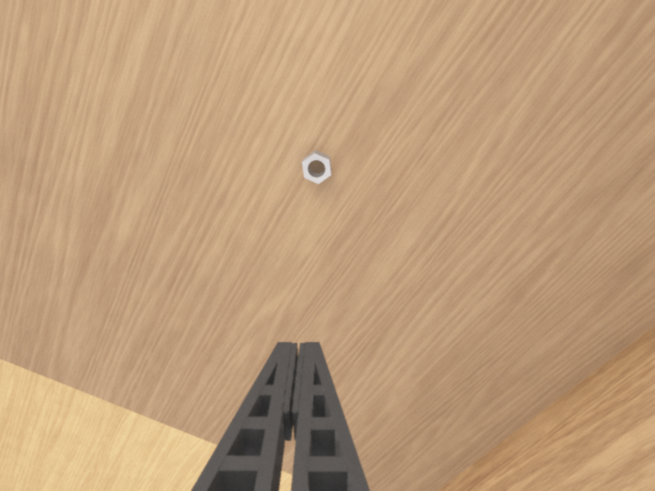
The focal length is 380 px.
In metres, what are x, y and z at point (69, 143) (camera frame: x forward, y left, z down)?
(0.369, 0.251, -0.100)

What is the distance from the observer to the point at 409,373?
48.8cm

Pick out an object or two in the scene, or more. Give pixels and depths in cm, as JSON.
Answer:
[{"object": "nut", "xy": [315, 175], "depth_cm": 36.3}]

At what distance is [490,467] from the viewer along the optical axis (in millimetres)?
637

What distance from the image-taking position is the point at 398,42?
31.5 cm

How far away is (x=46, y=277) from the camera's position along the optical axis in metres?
0.446

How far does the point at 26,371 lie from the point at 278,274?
1.597 metres

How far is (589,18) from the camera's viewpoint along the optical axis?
0.301 m

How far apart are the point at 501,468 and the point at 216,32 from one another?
0.726m

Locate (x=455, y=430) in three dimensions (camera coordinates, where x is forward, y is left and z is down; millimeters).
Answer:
(535, -181, 262)

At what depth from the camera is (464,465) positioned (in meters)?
0.570

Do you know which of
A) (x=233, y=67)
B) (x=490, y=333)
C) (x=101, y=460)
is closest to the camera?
(x=233, y=67)

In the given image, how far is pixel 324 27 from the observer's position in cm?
31.3

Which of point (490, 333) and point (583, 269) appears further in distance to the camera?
point (490, 333)

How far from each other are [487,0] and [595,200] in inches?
8.43

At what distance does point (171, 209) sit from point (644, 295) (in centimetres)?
52.1

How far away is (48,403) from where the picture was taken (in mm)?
1556
